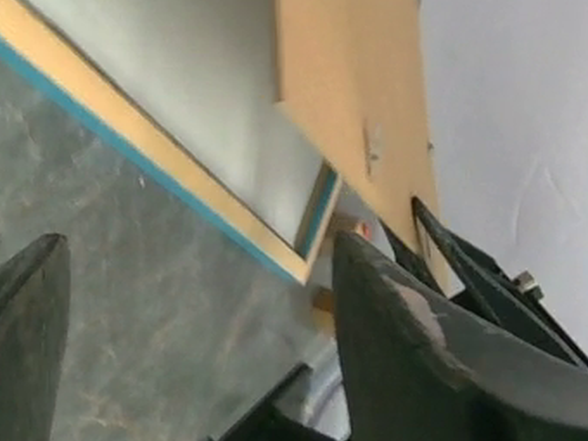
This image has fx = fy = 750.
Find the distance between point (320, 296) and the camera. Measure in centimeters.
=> ~71.5 centimeters
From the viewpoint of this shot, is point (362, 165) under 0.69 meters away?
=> yes
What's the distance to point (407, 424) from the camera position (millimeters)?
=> ~96 millimeters
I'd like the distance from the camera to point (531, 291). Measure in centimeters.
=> ~45.1 centimeters
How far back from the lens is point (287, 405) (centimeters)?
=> ~68.5 centimeters
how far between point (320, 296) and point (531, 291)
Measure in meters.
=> ~0.288 meters
